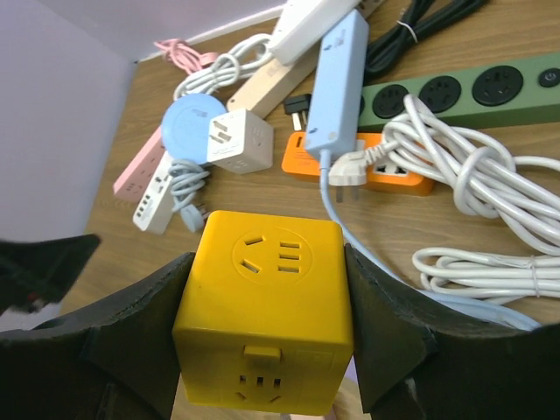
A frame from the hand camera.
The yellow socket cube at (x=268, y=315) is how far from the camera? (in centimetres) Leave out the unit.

11.3

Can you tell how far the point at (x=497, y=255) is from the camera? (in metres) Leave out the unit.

0.264

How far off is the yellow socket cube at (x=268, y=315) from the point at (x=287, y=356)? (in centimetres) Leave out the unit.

1.5

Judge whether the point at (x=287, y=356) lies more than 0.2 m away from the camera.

No.

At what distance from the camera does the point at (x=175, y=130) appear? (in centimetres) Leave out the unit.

48.2

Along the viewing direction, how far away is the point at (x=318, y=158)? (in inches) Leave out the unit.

13.5

